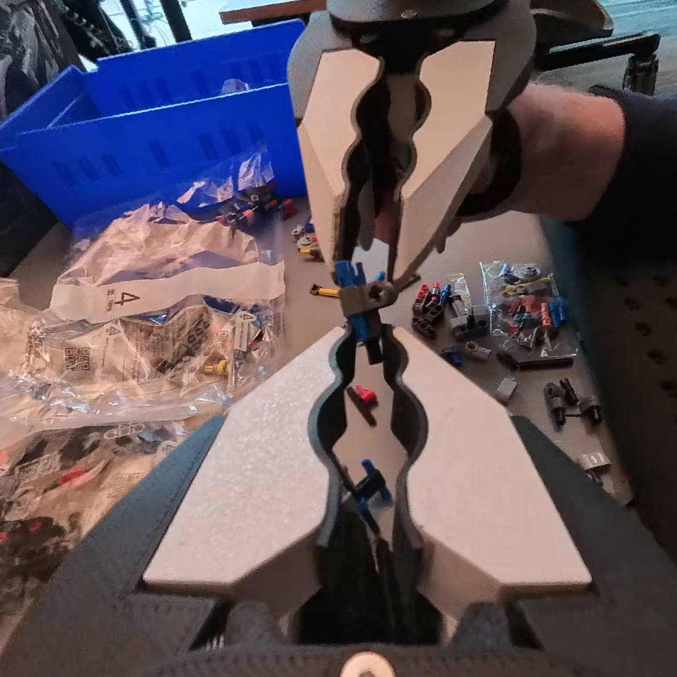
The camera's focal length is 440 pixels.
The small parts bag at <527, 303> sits 30 centimetres from the camera.
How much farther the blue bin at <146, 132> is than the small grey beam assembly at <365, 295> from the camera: 28 centimetres.
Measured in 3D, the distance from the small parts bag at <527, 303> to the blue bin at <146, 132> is 35 centimetres.
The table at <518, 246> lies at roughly 35 centimetres from the camera.
